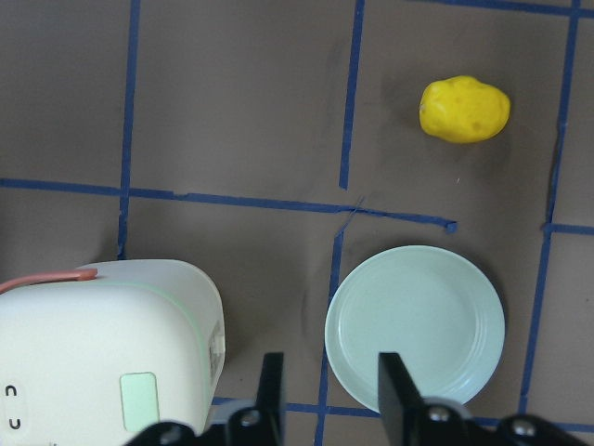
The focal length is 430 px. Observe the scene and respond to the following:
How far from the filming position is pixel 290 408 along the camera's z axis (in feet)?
1.694

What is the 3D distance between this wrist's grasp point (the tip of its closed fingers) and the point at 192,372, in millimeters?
205

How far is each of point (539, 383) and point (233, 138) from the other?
0.463 m

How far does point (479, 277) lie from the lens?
19.05 inches

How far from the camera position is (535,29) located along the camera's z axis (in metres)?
0.478

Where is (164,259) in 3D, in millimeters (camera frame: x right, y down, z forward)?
(-154, 41, 498)

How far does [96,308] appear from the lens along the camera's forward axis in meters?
0.322

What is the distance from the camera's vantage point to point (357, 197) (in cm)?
49.4

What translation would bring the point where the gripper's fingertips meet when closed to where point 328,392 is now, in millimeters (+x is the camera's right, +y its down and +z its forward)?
(23, 143, 354)

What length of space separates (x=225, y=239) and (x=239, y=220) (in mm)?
27

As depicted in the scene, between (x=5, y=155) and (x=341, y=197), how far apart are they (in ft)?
1.260

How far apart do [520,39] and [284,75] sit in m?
0.266

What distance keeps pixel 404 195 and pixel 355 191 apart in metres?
0.057

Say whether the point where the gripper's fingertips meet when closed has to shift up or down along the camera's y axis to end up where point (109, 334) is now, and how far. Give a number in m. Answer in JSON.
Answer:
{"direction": "down", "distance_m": 0.023}

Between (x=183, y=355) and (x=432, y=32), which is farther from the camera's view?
(x=432, y=32)

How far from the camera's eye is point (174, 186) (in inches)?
19.32

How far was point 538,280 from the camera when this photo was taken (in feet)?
1.653

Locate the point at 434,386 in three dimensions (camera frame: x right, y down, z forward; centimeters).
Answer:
(16.0, 19.0, 50.5)

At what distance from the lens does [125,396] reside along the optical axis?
0.320m

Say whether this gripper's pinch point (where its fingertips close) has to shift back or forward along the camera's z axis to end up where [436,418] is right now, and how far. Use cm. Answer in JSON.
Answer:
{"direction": "back", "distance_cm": 4.9}

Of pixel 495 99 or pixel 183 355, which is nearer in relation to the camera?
pixel 183 355

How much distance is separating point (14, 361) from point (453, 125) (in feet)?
1.436

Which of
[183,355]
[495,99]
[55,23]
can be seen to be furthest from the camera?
[55,23]

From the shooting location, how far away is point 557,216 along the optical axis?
497 millimetres

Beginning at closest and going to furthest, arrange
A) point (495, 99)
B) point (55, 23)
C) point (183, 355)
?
point (183, 355) < point (495, 99) < point (55, 23)

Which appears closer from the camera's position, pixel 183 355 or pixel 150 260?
pixel 183 355

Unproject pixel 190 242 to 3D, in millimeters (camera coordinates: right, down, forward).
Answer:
(-124, 20, 497)
